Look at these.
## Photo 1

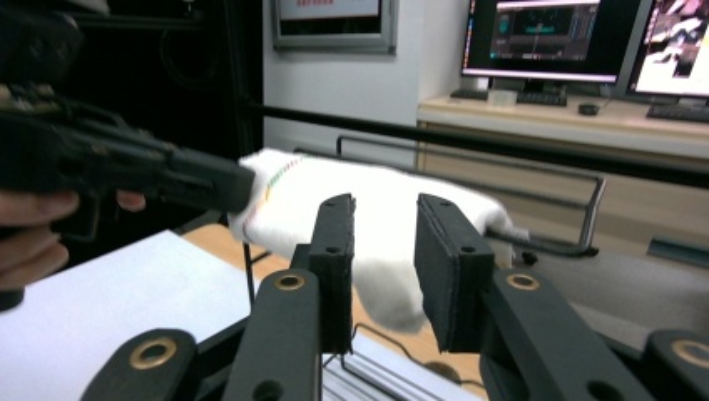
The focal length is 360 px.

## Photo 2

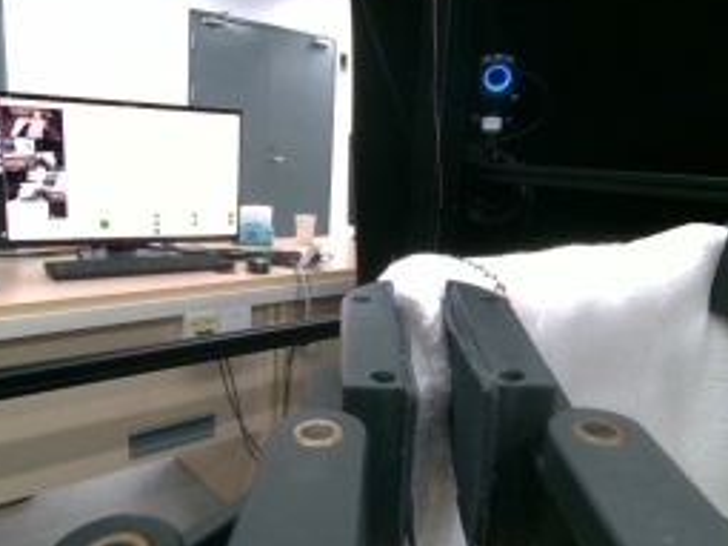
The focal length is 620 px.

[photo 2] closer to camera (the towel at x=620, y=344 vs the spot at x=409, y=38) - The towel at x=620, y=344
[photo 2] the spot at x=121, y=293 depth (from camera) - 51.5 in
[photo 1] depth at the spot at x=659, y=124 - 42.2 in
